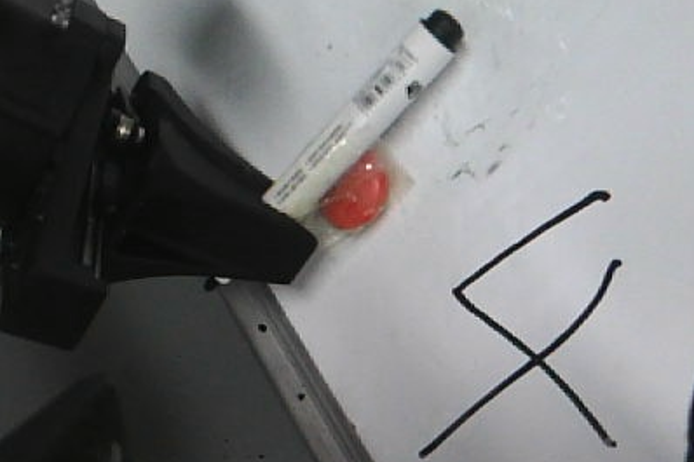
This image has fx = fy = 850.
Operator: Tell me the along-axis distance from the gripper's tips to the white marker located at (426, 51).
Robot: Roughly 17.6 cm ahead of the tips.
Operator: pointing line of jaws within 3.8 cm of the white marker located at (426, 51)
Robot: Yep.
